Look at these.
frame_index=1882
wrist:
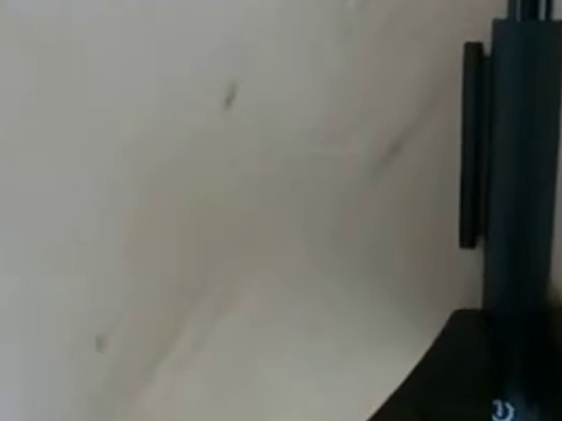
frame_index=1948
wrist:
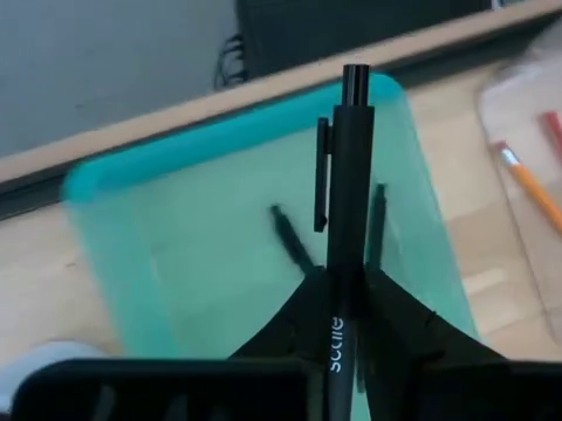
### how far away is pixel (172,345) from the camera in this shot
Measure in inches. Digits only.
10.6

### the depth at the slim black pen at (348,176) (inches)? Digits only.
3.6

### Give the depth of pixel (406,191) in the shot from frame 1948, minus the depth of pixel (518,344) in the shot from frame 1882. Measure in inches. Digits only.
7.4

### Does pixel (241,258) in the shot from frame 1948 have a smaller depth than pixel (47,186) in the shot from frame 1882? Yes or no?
no

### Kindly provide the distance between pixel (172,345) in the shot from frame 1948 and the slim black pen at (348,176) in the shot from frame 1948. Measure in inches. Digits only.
8.9

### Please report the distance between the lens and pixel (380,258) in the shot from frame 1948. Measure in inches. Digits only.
10.7

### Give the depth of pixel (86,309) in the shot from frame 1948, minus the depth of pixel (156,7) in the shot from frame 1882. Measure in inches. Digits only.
6.8

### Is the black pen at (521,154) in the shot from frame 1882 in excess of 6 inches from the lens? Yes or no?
no

